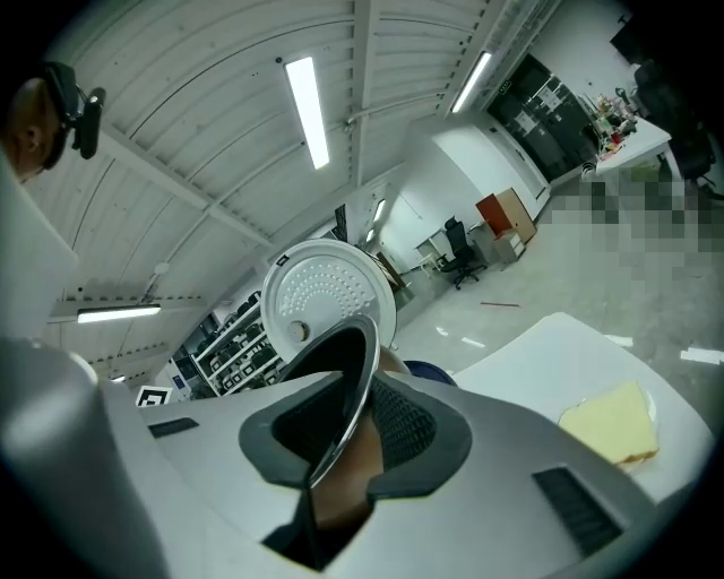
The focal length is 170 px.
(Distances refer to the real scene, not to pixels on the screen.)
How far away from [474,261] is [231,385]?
501.4 cm

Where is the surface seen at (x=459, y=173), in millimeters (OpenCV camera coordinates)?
(1659, -1859, 2266)

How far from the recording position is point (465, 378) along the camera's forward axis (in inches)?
14.35

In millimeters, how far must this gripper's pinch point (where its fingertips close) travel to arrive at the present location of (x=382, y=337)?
186

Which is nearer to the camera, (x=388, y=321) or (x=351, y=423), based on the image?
(x=351, y=423)

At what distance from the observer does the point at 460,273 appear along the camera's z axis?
2733 millimetres

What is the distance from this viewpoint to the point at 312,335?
0.316 m

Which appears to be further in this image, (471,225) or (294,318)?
(471,225)

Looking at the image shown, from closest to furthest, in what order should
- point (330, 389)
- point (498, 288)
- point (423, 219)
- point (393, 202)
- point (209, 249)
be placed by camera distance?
point (330, 389) → point (498, 288) → point (209, 249) → point (423, 219) → point (393, 202)

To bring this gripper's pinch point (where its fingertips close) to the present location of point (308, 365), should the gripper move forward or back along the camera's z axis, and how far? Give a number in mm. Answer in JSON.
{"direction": "forward", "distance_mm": 76}

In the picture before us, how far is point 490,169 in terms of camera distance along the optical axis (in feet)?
7.212

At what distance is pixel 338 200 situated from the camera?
3048mm

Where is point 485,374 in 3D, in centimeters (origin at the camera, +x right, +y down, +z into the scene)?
(30.1, 21.1, 32.3)

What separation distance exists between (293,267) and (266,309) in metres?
0.105

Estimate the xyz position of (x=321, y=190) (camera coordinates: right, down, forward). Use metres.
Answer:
(-0.669, -1.725, 2.797)

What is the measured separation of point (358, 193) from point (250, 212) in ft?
6.818

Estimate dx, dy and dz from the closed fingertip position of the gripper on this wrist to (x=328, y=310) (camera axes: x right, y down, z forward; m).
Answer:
(-0.048, -0.009, 0.199)

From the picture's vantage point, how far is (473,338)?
1.484 m

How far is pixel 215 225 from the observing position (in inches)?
70.44

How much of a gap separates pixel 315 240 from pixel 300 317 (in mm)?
148

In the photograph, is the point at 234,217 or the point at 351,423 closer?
the point at 351,423

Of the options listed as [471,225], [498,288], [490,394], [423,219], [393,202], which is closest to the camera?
[490,394]

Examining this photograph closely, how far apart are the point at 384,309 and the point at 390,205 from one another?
4.749 metres

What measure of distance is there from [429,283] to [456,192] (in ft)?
6.047

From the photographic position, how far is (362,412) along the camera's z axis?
0.094 m

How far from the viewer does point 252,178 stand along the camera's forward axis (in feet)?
5.359

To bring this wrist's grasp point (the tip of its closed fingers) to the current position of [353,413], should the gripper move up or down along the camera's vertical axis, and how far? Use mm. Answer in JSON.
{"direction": "down", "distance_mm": 27}
